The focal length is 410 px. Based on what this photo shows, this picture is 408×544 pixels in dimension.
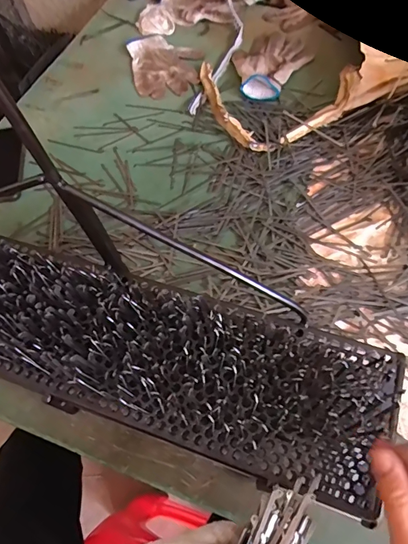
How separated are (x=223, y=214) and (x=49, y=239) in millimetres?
257

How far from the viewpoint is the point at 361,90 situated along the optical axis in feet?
2.183

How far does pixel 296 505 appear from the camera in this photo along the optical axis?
30.0cm

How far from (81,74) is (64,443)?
2.244 ft

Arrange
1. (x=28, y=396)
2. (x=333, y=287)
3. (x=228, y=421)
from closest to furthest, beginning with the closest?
(x=228, y=421) < (x=28, y=396) < (x=333, y=287)

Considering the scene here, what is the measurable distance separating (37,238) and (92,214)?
27.5 centimetres

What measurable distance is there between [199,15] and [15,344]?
79.8 centimetres

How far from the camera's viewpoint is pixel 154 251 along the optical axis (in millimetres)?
571

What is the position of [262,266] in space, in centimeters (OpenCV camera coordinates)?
(7.8, -0.8, 53.9)

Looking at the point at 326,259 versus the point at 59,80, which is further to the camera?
the point at 59,80

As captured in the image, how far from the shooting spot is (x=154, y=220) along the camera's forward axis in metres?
0.600

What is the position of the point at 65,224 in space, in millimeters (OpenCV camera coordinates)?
(-204, -69, 603)

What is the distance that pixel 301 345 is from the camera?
0.388 meters

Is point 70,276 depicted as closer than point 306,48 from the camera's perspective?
Yes

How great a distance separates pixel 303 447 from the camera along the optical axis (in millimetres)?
350

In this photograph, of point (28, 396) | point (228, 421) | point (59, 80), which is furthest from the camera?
point (59, 80)

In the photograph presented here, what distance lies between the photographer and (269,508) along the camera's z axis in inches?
11.80

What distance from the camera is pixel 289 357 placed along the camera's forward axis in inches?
15.08

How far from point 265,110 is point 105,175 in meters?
0.299

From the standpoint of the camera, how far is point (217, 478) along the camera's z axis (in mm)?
419

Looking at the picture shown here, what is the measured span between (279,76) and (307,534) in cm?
70.4

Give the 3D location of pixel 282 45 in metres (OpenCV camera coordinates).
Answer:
(0.151, -0.436, 0.789)

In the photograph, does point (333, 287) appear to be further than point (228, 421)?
Yes
